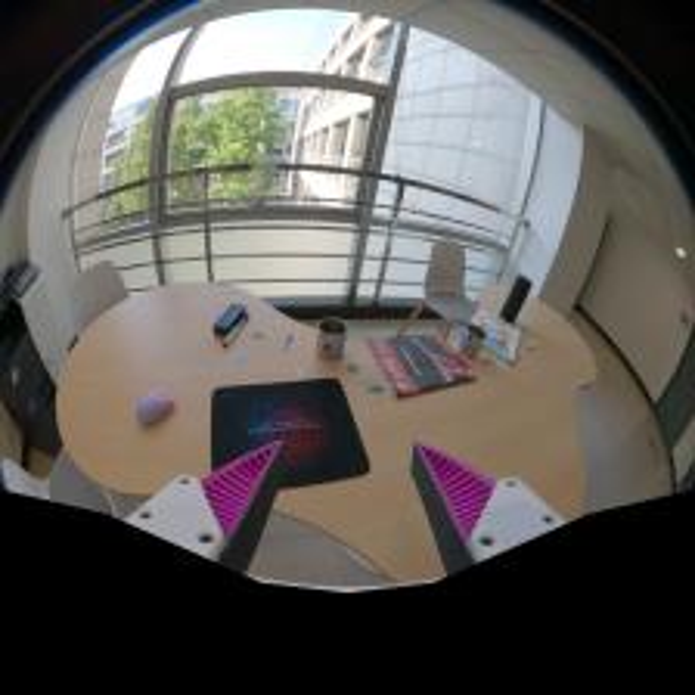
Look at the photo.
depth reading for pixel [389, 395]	0.62 metres
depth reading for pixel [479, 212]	1.89 metres
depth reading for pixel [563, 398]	0.70 metres
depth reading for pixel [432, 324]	2.36 metres
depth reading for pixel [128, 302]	0.73 metres
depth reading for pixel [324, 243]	1.85 metres
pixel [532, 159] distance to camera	1.58 metres
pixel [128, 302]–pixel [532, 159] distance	3.10 metres
